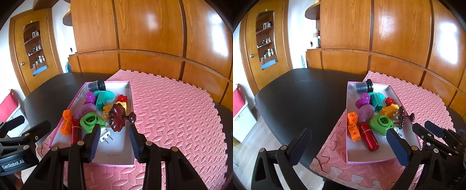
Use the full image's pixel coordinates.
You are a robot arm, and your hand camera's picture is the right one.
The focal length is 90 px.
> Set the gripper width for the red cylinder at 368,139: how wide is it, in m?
0.03 m
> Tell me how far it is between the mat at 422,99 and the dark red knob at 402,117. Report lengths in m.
0.30 m
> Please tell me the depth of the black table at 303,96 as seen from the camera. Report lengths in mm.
381 mm
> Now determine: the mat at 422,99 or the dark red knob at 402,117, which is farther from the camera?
the mat
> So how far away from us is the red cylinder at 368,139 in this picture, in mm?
183 mm
